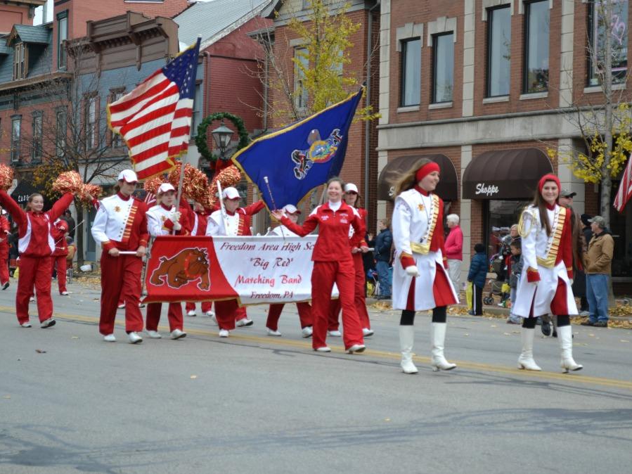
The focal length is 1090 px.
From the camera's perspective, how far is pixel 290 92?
31.9 meters

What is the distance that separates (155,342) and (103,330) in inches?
25.2

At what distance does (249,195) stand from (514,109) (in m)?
13.1

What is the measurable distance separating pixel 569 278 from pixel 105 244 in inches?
215

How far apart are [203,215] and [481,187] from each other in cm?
1281

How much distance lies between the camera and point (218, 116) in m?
22.7

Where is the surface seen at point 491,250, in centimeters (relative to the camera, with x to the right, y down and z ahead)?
(457, 34, 2820)

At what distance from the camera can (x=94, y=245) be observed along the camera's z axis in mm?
47895

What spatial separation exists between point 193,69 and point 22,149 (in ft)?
124

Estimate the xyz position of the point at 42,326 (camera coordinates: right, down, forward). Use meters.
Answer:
(-3.70, 1.21, 14.75)

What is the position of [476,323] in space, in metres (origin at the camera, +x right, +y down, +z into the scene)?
(2.73, 1.48, 18.50)

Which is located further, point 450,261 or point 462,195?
point 462,195

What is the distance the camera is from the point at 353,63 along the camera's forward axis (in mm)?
33083

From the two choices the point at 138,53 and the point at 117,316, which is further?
the point at 138,53

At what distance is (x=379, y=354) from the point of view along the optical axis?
40.0ft

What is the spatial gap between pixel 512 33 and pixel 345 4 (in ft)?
19.4

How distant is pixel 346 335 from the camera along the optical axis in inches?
460

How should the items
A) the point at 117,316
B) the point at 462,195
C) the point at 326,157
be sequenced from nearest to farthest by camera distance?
the point at 326,157, the point at 117,316, the point at 462,195

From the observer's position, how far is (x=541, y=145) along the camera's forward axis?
2660 centimetres

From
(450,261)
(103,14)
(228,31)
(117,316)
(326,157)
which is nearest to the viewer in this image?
(326,157)

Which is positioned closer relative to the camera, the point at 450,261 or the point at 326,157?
the point at 326,157

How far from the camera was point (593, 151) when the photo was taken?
2346 cm

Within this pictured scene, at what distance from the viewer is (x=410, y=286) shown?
1019cm
